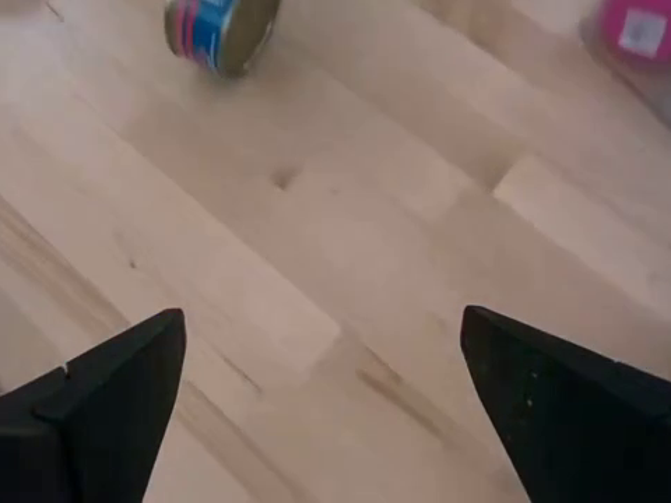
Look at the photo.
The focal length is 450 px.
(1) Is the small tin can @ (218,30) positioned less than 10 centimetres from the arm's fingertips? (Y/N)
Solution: N
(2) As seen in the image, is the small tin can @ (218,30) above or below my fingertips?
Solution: above
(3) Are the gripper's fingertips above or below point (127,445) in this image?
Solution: above
